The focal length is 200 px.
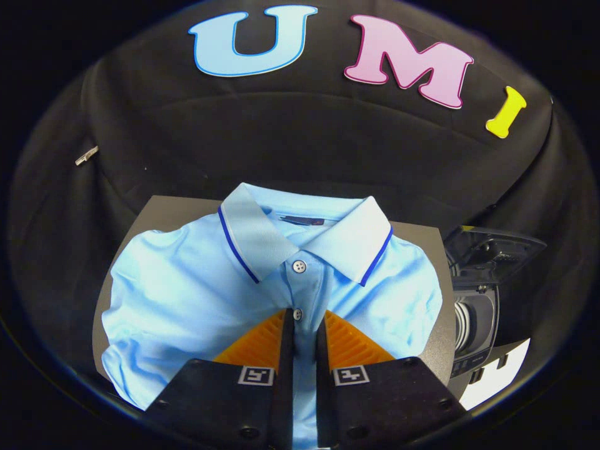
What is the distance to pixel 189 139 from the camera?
57.4 cm

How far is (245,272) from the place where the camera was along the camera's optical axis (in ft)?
0.538

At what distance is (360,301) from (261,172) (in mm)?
666

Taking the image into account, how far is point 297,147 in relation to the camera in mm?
620

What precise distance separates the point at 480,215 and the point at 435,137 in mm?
644

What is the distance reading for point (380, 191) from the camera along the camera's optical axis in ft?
2.478

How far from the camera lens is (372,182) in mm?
721

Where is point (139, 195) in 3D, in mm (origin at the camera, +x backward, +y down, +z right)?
(-714, -165, -737)

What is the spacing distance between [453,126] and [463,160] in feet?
0.587

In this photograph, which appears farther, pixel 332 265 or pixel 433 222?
pixel 433 222

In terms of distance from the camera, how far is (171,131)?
20.89 inches

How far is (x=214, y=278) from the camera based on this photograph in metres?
0.159

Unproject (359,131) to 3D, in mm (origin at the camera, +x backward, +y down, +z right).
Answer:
(-551, -332, 180)

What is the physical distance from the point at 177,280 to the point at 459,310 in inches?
25.17

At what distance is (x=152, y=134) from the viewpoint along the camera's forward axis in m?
0.522

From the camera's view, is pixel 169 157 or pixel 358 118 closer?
pixel 358 118
